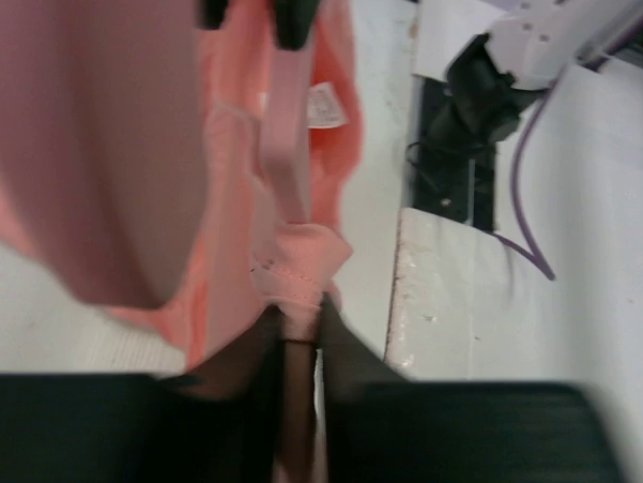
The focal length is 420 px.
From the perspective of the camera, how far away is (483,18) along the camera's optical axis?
64.7cm

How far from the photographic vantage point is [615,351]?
19.43 inches

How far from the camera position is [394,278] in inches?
17.50

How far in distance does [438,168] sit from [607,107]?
0.379 m

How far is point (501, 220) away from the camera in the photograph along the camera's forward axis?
51.7 cm

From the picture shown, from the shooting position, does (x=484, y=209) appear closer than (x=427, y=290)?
No

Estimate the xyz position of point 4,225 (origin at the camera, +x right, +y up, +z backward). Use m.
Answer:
(-0.272, 0.014, -0.355)

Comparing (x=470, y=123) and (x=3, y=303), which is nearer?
(x=3, y=303)

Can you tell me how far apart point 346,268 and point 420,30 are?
0.385 meters

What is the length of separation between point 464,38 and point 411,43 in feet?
0.308

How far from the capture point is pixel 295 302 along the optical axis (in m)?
0.118

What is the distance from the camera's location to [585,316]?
0.500 m

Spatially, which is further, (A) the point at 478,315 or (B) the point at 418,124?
(B) the point at 418,124

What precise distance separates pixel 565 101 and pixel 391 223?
393 mm

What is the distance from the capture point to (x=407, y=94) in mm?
550

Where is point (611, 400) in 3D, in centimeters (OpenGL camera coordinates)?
(33.2, -18.1, -46.7)

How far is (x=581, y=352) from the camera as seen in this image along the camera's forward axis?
0.479 m
